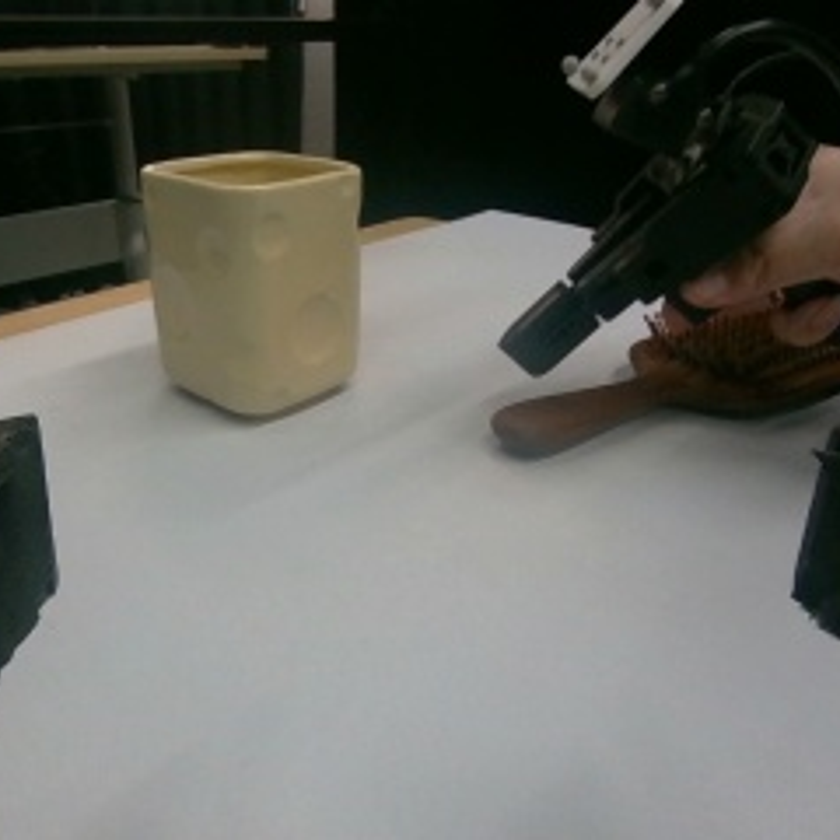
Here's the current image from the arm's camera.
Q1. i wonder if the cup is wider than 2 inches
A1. Yes

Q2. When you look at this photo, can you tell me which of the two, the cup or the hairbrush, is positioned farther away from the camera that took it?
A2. The hairbrush

